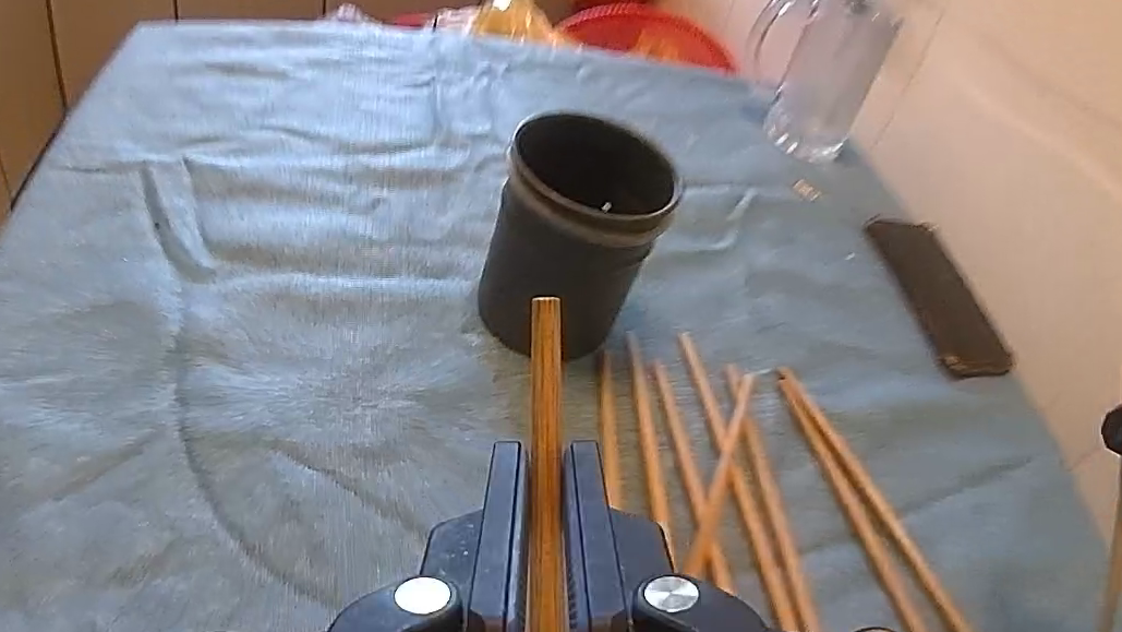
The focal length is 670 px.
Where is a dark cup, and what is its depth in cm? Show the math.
Position in the image: (580, 228)
Opposite edges: (495, 220), (649, 255)
Span in pixels = √((649 − 495)² + (255 − 220)²) = 158 px
Physical span ≈ 7.2 cm
Depth = focal length × physical span ÷ span in pixels = 670 × 7.2 ÷ 158 = 30.5 cm
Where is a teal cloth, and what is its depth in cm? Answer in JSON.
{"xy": [117, 381], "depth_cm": 27.0}
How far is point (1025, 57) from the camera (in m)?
0.514
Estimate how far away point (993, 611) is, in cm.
27.9
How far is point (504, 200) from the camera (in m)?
0.306
